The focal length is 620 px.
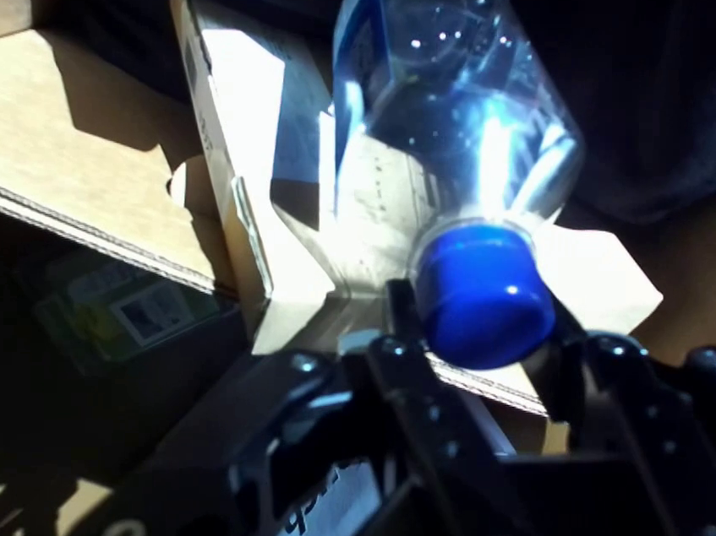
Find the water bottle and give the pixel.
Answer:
(445,121)

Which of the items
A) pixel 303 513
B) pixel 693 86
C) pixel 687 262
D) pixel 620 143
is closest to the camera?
pixel 693 86

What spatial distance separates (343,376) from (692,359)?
0.069 meters

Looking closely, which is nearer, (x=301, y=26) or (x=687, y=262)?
(x=687, y=262)

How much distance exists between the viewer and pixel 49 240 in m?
0.427

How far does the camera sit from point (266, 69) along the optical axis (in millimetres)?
261

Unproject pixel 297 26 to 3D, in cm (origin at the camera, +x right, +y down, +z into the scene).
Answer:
(-2.7, -10.9, 28.0)

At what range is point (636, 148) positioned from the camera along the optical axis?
8.75 inches

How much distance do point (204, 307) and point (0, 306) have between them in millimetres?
146

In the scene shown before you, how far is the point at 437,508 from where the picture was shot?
0.250ft

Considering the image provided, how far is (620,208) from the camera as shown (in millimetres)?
244

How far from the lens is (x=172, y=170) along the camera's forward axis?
0.260m

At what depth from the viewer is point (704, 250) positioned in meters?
0.244

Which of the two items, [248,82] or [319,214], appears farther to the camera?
[248,82]

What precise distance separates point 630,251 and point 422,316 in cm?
16.0

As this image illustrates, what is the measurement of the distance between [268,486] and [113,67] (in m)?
0.301

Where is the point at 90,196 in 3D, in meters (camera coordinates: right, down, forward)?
(-0.088, -0.024, 0.205)

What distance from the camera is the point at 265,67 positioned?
262 mm
